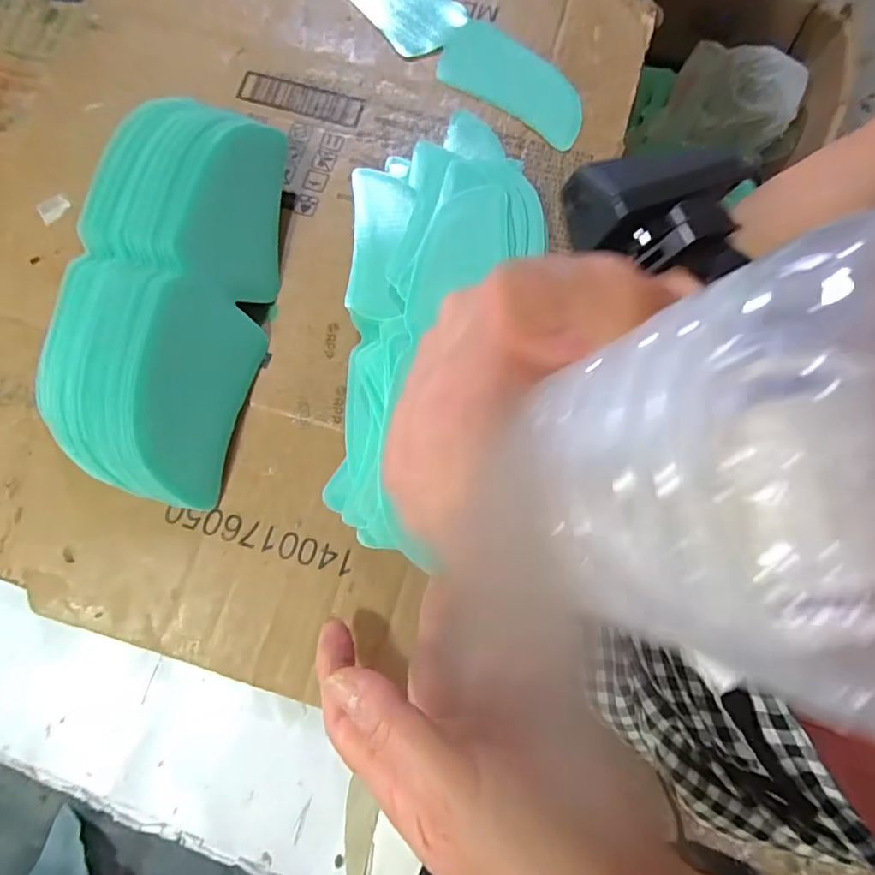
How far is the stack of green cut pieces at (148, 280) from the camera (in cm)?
29.6
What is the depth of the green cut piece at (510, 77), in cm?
36.8
